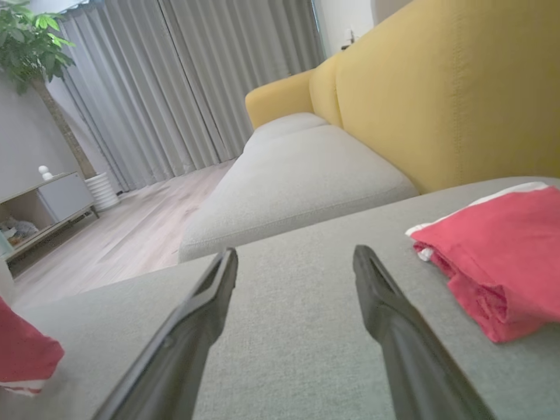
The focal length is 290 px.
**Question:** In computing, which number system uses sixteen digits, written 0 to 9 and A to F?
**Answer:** Hexadecimal

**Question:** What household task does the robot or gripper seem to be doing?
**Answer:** Handling or tidying cloth items

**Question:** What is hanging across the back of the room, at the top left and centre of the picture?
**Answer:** Long grey curtains are hanging there.

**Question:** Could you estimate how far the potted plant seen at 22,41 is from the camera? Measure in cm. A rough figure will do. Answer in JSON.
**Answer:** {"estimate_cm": 252}

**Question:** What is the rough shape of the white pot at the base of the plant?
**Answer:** It is roughly cylindrical.

